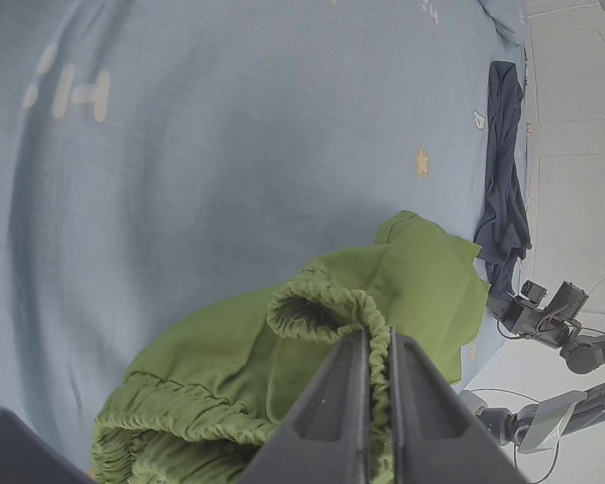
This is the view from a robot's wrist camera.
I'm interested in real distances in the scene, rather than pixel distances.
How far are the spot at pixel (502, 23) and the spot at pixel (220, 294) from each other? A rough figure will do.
33 in.
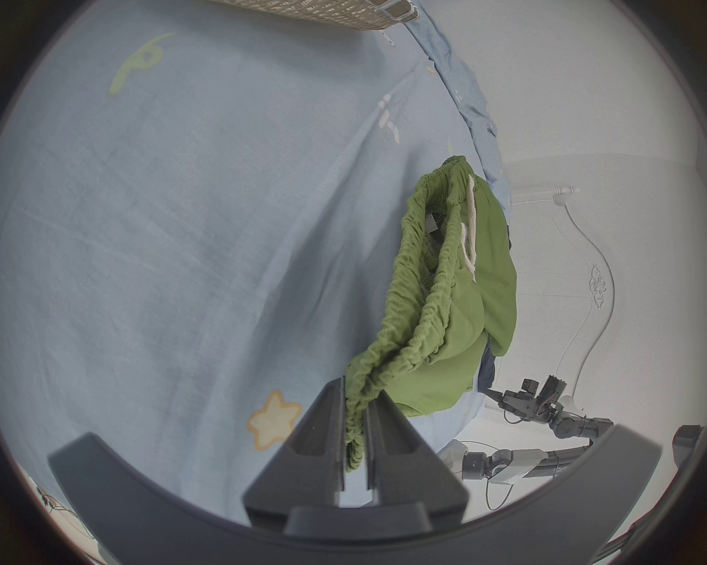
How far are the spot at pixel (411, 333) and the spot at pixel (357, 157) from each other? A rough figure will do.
5 in.
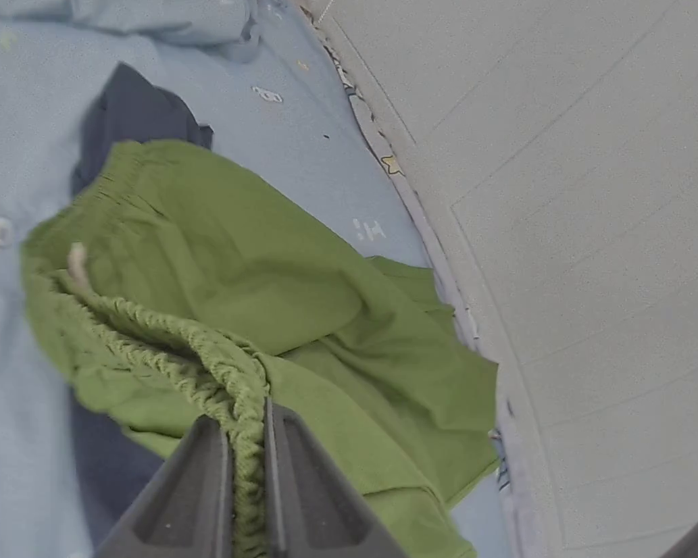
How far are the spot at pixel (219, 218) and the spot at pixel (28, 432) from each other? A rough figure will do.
8 in.
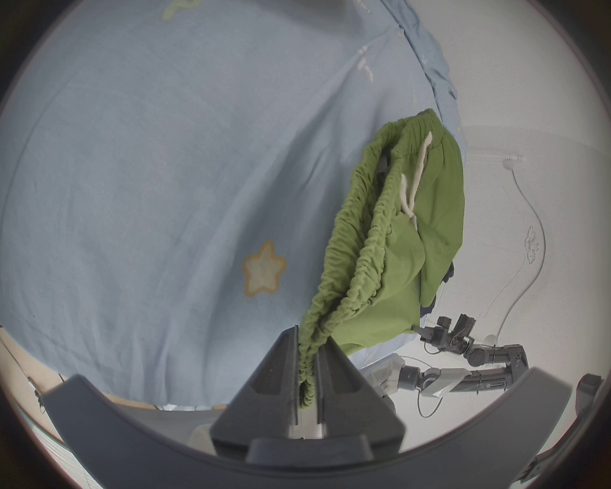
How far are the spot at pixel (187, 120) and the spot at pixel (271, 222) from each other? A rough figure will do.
3 in.
